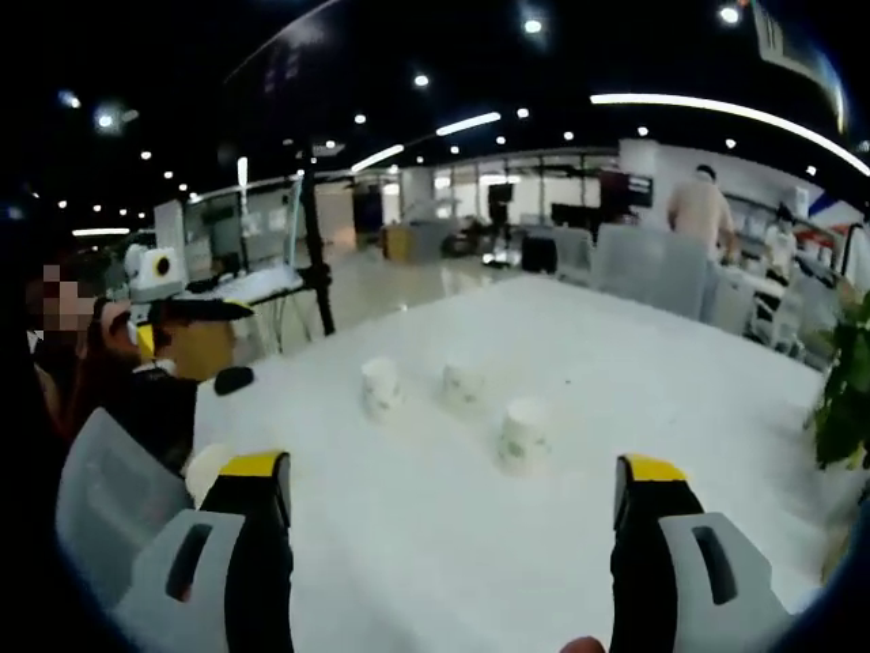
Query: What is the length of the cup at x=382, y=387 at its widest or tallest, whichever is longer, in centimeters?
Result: Around 8.2 cm
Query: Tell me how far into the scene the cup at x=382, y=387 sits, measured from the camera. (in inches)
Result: Around 14.2 in
